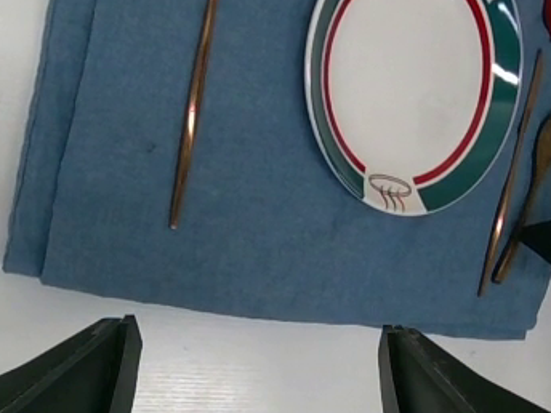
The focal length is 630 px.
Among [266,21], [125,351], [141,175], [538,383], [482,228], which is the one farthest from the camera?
[538,383]

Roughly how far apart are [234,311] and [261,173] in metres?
0.092

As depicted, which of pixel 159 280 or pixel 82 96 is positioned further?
pixel 159 280

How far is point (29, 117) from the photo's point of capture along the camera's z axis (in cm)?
33.9

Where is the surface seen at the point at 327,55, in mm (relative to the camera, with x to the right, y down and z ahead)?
(34, -97, 419)

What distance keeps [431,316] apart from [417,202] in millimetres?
105

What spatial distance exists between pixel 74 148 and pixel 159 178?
0.052 meters

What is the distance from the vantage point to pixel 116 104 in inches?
14.05

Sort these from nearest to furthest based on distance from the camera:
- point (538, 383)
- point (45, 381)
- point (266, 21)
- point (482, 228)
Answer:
1. point (45, 381)
2. point (266, 21)
3. point (482, 228)
4. point (538, 383)

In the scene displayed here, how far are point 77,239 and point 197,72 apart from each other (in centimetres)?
11.9

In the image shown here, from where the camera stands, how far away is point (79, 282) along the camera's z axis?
0.357 meters

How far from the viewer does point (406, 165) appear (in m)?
0.468

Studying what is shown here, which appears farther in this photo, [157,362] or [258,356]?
[258,356]

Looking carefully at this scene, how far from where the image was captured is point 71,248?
1.155ft

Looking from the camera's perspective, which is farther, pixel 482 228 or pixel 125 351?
pixel 482 228

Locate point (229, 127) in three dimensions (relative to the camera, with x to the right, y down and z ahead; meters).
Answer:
(-0.028, -0.048, 0.395)

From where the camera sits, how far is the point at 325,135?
0.420 meters

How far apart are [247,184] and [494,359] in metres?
0.320

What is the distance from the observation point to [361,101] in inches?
17.39

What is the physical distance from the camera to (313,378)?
46.8cm

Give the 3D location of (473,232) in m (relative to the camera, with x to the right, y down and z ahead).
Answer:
(0.164, 0.022, 0.521)

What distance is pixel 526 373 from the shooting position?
23.86 inches

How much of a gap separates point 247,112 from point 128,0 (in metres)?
0.095
